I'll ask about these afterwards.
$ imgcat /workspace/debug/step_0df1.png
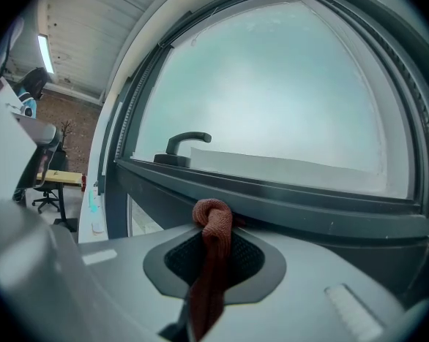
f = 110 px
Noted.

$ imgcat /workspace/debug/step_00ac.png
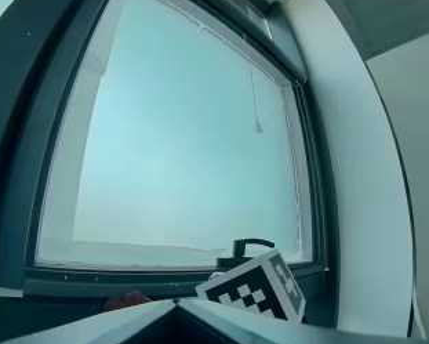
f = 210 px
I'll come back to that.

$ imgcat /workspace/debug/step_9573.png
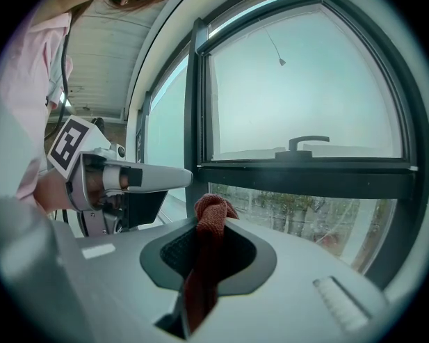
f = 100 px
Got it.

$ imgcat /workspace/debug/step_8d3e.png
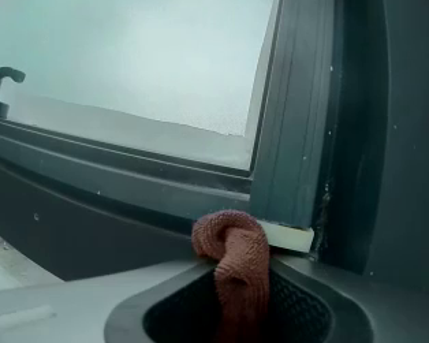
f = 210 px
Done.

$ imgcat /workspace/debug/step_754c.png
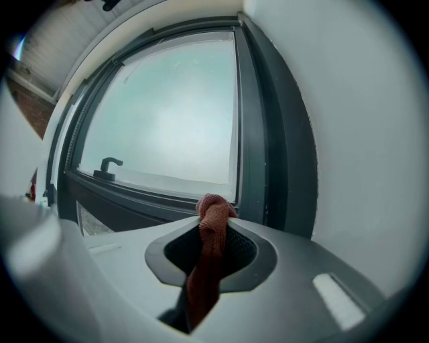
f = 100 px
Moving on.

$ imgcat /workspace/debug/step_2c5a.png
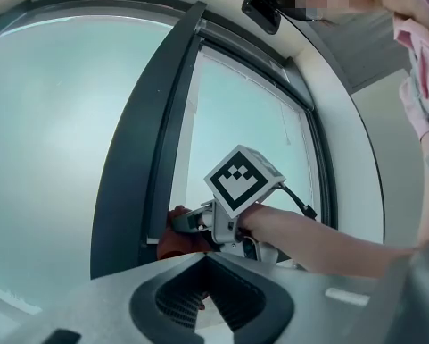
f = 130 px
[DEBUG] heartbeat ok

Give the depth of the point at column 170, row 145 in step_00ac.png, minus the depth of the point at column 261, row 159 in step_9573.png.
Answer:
86 millimetres
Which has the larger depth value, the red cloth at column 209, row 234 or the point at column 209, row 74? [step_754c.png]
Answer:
the point at column 209, row 74
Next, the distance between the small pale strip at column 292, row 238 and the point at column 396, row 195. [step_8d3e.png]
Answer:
46 millimetres
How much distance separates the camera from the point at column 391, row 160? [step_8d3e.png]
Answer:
56 millimetres
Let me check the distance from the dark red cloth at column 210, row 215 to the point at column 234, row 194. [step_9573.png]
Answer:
457 millimetres
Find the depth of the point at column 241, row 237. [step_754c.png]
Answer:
65 millimetres
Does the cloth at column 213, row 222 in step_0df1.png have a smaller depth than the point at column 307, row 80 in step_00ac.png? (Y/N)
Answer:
Y
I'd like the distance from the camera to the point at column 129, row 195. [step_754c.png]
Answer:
157 millimetres
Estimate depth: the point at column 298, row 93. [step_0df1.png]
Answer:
127 millimetres
